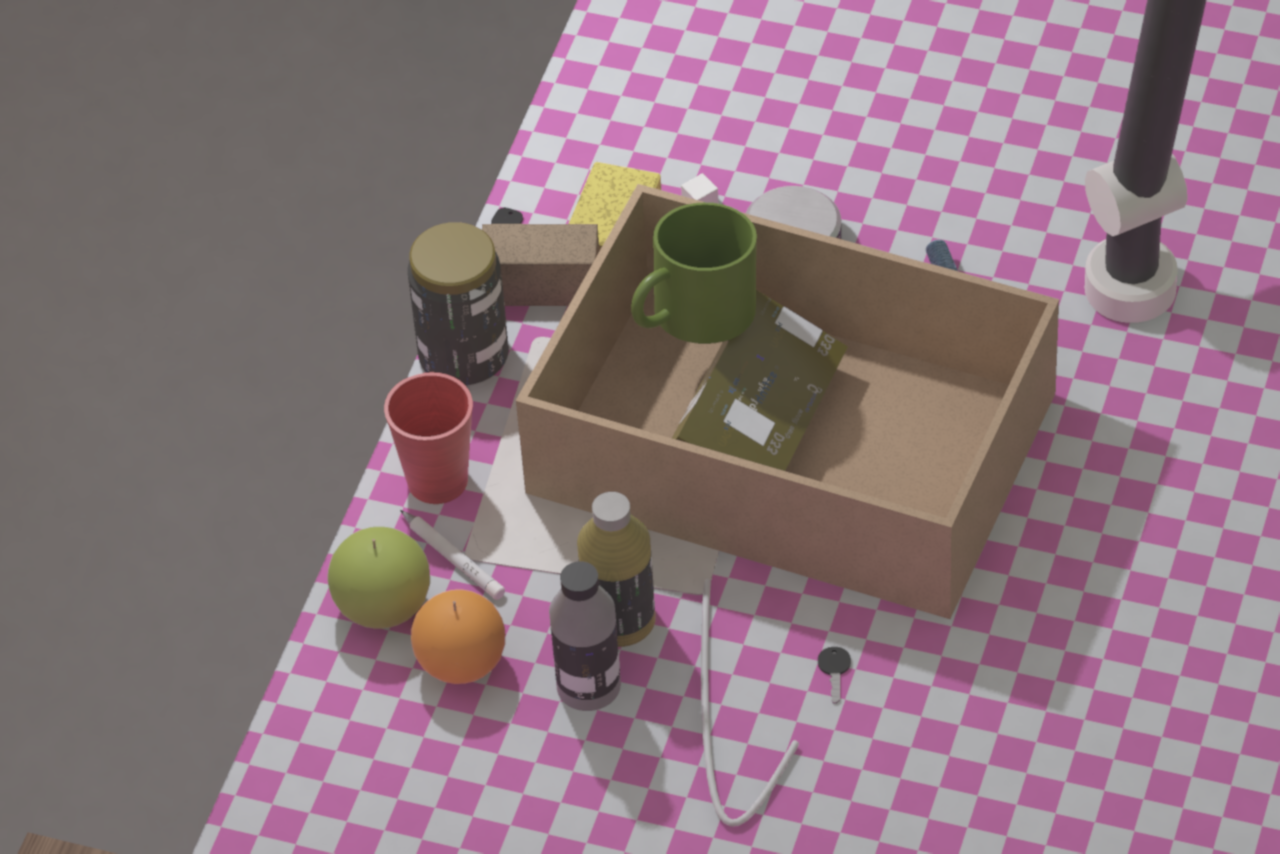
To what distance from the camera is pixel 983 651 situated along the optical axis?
367.6cm

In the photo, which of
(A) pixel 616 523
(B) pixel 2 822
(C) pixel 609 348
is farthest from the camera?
(B) pixel 2 822

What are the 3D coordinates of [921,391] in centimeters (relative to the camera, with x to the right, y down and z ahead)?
(24.0, -3.0, 385.2)

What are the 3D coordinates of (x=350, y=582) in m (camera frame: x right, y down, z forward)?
(-0.235, 0.126, 3.669)

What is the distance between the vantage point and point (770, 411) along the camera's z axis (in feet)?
12.411

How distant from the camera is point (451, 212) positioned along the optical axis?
5241mm

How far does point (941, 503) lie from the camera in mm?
3772

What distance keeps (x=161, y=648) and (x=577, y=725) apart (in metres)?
1.287

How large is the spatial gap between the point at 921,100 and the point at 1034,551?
52.9 cm

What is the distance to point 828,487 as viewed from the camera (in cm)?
363.7

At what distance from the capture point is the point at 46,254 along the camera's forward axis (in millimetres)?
5227

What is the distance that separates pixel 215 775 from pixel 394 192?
84.5cm

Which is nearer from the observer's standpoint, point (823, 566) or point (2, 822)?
point (823, 566)

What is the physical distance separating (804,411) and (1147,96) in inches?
15.51

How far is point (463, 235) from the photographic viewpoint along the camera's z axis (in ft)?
12.529

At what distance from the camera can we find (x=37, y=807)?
15.482 ft

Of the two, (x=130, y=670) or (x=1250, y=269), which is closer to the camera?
(x=1250, y=269)
